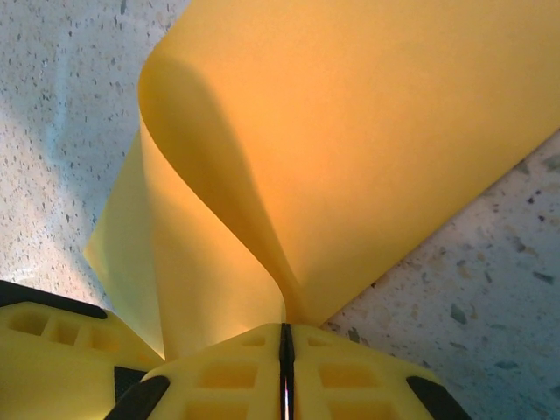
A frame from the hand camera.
Prompt: Please report the distance between the lens and the surface at (77,320). (in cm) Leave out the unit.
Response: 11.5

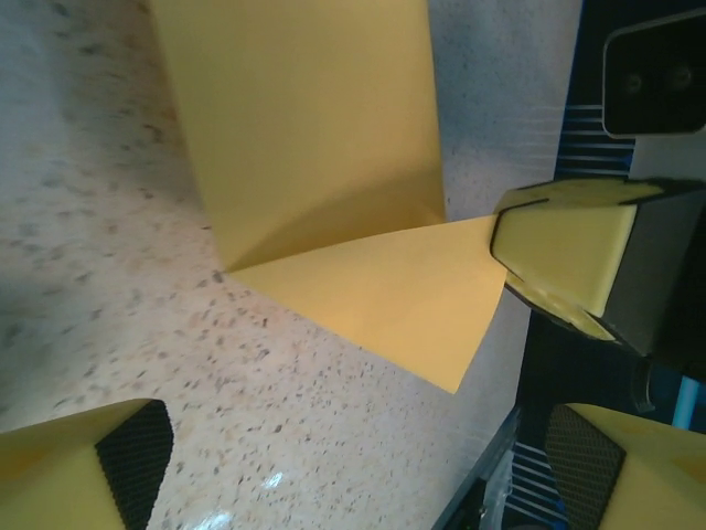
Prompt: Please report the distance between the lens and the surface at (139,93). (in cm) Leave out the unit.
Response: 10.4

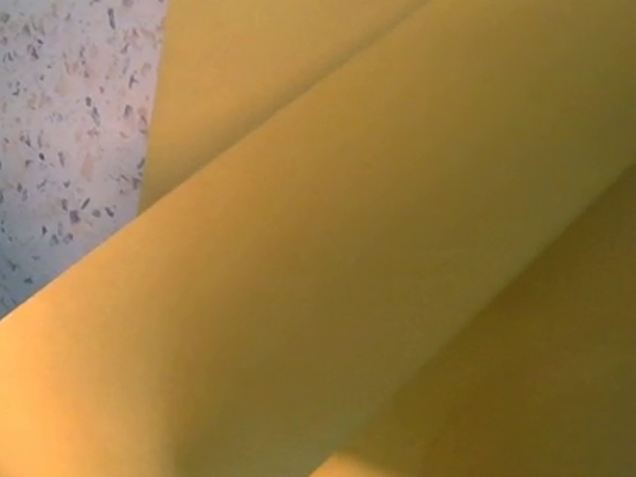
Prompt: Please report the distance between the lens and the surface at (248,331). (in cm) Leave out the unit.
Response: 9.5

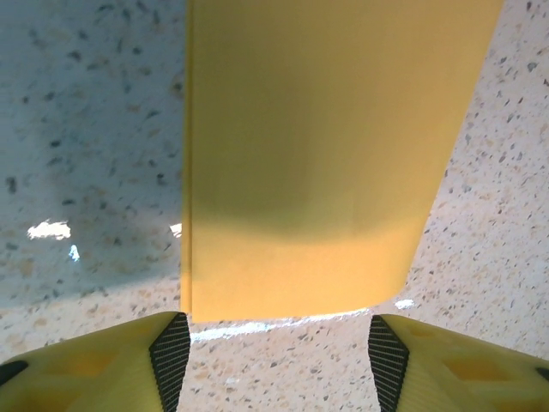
Prompt: Please report the distance between the lens and the surface at (206,48). (in cm) Leave out the unit.
Response: 8.3

